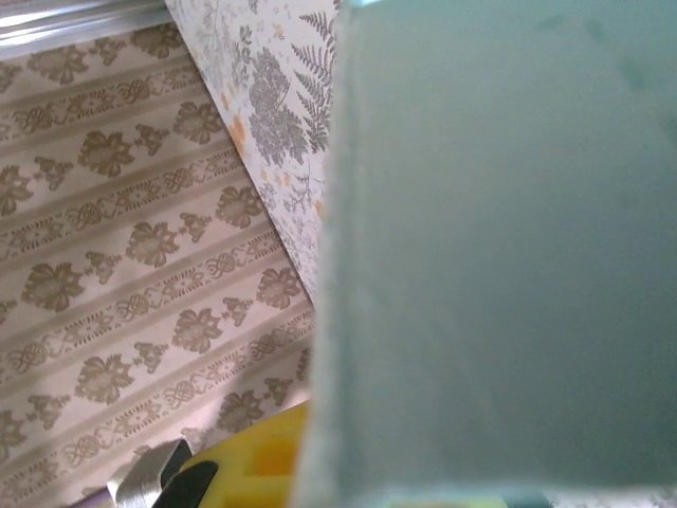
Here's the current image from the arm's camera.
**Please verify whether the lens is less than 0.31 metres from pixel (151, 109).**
no

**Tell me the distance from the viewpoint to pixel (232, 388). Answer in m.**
about 0.62 metres

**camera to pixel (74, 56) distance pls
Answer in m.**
about 0.57 metres

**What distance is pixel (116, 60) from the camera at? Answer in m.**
about 0.59 metres

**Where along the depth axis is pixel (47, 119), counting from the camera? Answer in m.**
about 0.56 metres

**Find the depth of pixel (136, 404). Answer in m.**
about 0.57 metres

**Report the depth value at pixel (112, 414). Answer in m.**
about 0.56 metres

